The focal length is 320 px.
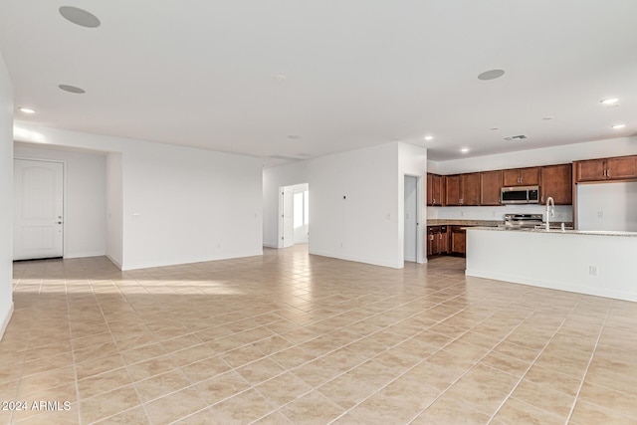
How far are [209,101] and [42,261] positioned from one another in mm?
6430

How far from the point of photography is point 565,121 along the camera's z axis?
5250 millimetres

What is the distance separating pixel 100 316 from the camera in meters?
3.72

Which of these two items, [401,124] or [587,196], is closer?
[401,124]

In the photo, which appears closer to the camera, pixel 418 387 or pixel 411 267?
pixel 418 387

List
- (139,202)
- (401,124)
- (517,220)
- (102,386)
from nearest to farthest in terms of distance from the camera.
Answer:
(102,386) < (401,124) < (139,202) < (517,220)

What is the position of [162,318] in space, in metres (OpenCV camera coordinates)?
(-1.77, 1.21, 3.62)

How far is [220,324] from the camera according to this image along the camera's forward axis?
346 cm

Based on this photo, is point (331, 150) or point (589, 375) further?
point (331, 150)

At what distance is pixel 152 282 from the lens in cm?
543

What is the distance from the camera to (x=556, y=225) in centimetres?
726

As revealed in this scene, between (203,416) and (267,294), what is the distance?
9.21 feet

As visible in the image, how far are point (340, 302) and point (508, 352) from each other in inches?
80.2

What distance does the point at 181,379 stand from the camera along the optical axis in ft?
7.67

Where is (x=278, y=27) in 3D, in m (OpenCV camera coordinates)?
(-0.32, -1.48, 2.55)

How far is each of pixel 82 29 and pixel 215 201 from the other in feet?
17.9

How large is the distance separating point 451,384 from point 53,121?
6.80 metres

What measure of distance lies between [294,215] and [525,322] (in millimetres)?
8781

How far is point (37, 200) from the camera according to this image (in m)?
7.48

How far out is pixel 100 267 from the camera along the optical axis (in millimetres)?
6770

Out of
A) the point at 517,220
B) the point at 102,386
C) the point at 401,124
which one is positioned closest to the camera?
the point at 102,386

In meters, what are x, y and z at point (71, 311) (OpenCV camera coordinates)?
(-3.02, 1.20, 3.90)

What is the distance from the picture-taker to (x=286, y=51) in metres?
2.93
